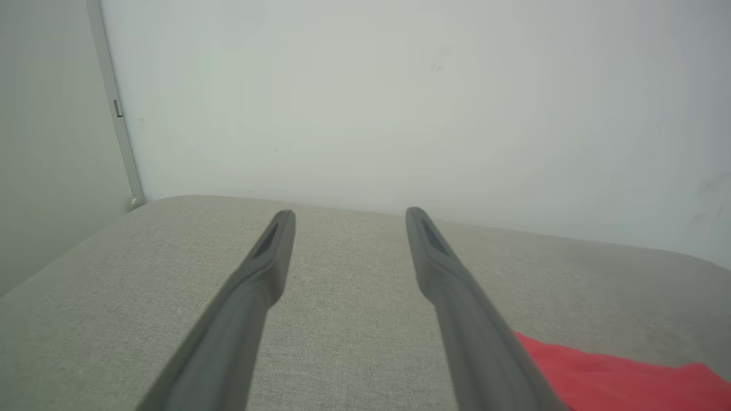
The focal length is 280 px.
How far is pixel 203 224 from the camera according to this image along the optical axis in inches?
15.95

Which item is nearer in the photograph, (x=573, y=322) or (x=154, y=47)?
(x=573, y=322)

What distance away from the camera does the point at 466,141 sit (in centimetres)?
61.5

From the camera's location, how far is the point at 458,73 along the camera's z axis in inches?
22.06

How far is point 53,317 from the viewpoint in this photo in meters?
0.244

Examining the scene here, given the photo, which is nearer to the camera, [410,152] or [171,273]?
[171,273]

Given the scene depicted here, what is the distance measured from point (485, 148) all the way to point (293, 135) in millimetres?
427

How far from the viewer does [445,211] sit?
0.685 meters

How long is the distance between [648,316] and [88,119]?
977mm

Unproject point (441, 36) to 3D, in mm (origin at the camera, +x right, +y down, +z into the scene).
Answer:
(147, -306, 535)

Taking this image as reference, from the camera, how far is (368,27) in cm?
53.4

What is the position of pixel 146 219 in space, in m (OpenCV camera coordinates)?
(-0.327, 0.036, 0.413)

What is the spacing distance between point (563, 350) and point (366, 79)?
530 mm

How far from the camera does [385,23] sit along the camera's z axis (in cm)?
53.0

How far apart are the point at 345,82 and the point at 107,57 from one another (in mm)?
503

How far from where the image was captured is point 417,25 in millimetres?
529

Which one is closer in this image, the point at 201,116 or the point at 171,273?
the point at 171,273

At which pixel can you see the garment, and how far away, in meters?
(617, 377), 0.241 meters
